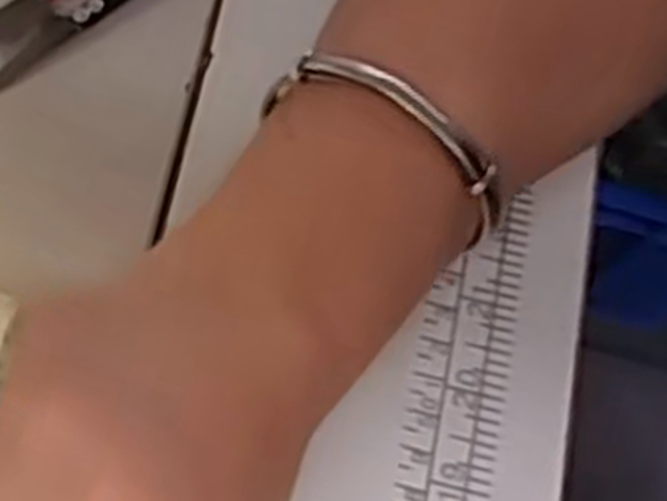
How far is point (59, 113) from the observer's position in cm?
33.3

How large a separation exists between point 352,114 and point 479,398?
0.086 metres

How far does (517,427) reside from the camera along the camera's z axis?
32.5 cm

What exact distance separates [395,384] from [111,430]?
0.115 meters

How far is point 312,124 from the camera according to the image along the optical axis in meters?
0.288

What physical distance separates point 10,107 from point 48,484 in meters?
0.146

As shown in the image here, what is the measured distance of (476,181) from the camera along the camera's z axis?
0.294 m

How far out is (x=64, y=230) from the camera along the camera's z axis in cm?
32.3

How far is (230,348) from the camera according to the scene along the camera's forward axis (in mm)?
259

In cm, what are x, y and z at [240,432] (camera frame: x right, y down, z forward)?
(-1.9, 3.7, 24.4)

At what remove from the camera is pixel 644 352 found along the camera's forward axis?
112.4 centimetres

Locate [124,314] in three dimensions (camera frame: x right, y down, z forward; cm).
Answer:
(-4.5, 1.4, 25.5)

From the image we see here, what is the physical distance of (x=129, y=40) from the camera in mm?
342

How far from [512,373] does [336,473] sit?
0.054 meters

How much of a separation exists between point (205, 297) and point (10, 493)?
0.065 metres

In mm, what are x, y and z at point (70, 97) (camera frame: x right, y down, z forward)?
(-74, -44, 335)

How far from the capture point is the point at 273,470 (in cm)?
25.5

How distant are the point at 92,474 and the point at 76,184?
0.427 feet
